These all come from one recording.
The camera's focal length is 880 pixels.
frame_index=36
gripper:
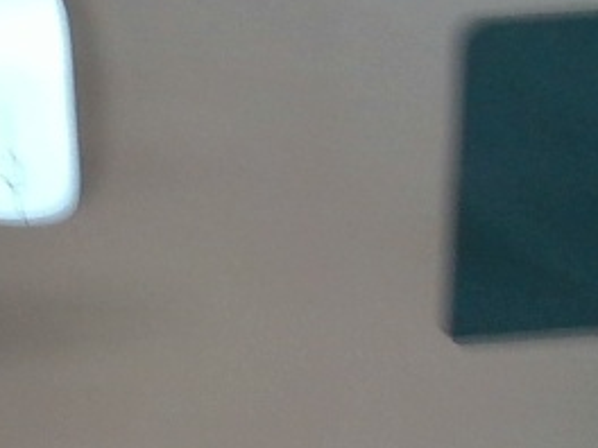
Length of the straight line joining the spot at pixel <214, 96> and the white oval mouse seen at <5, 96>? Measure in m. 0.096
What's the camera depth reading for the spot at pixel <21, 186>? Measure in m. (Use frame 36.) 0.409
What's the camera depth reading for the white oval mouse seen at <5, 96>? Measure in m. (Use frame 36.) 0.395
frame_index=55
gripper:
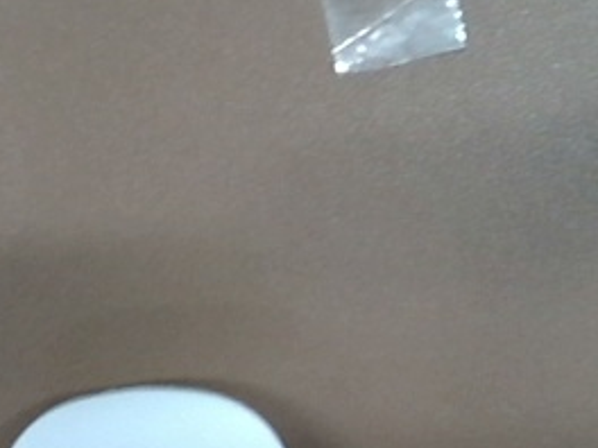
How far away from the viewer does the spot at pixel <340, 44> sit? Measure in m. 0.168
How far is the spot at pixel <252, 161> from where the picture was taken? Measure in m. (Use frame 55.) 0.167
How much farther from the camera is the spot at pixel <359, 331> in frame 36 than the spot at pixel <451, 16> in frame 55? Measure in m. 0.291
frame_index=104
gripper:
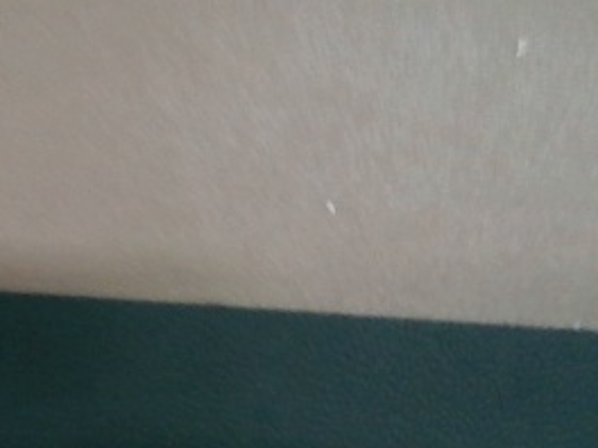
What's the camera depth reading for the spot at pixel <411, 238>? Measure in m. 0.184
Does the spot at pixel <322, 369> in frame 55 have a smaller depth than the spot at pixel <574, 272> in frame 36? Yes
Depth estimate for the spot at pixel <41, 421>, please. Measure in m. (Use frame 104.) 0.169
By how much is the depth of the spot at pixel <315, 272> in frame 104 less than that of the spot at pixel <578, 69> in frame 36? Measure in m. 0.256
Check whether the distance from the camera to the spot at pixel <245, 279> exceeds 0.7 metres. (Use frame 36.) No
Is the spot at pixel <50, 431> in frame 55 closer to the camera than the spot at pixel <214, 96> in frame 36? Yes
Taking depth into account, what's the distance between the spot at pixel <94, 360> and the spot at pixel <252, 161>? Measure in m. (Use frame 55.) 0.049
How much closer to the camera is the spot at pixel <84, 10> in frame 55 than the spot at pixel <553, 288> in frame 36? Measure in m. 0.307
